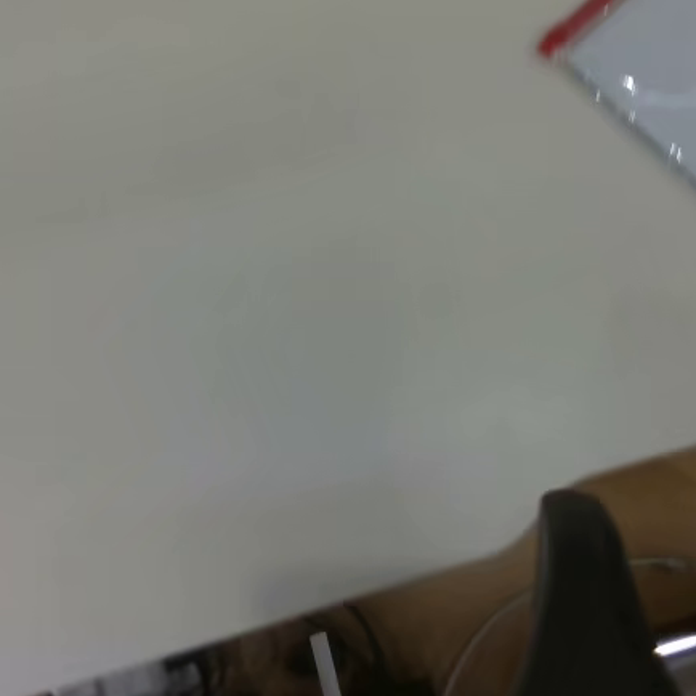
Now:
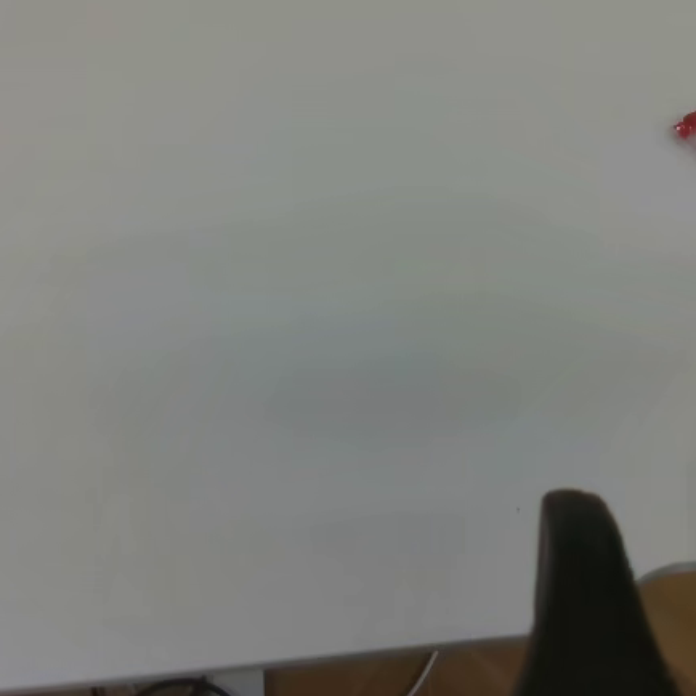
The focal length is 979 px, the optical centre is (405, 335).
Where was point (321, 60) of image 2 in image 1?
[172, 27]
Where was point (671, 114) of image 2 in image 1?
[531, 32]
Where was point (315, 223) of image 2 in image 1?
[207, 214]
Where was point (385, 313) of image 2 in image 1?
[294, 295]
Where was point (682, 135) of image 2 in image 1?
[545, 52]
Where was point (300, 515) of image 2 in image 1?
[258, 504]
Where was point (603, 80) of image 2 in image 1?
[460, 1]
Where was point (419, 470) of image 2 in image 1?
[355, 442]
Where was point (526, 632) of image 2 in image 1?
on the gripper
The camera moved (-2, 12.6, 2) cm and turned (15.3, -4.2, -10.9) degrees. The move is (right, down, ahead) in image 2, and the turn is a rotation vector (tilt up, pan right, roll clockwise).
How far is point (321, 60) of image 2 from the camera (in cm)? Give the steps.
Match in image 1: (172, 27)
Lens distortion: small
With the camera's turn undone = (172, 27) rotated by (-15.3, 4.2, 10.9) degrees = (291, 270)
Shift in y = 270 - 60 = 210 px
Pixels from centre = 270 - 335 = -65 px
Depth = (focal length * move down - pixels from centre * move ahead) / shift = (979 * 12.6 - (-65) * 2) / 210 = (12335.4 - (-130)) / 210 = 12465.4 / 210 = 59.4 cm
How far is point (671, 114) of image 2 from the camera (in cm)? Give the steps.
Match in image 1: (531, 32)
Lens distortion: small
With the camera's turn undone = (531, 32) rotated by (-15.3, 4.2, 10.9) degrees = (627, 334)
Shift in y = 334 - 114 = 220 px
Pixels from centre = 334 - 335 = -1 px
Depth = (focal length * move down - pixels from centre * move ahead) / shift = (979 * 12.6 - (-1) * 2) / 220 = (12335.4 - (-2)) / 220 = 12337.4 / 220 = 56.1 cm
